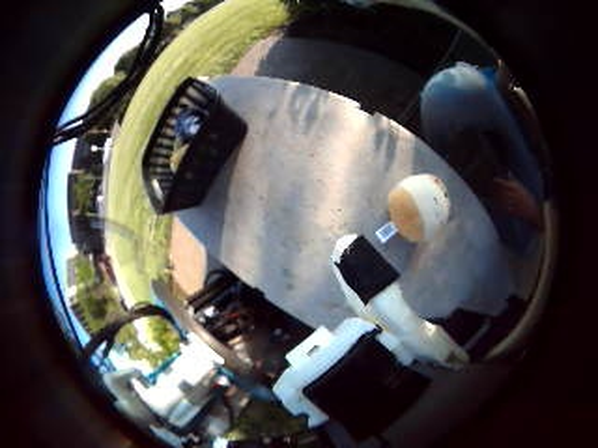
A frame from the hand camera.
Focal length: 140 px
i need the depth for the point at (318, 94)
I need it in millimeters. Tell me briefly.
Roughly 279 mm from the viewpoint.
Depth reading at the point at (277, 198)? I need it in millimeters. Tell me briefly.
About 342 mm from the camera.
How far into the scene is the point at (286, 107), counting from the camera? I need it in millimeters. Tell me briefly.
Roughly 304 mm.
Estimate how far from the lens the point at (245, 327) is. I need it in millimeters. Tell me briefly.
Depth: 488 mm.
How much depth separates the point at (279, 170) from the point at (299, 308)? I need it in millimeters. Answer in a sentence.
The point at (299, 308) is farther by 54 mm.
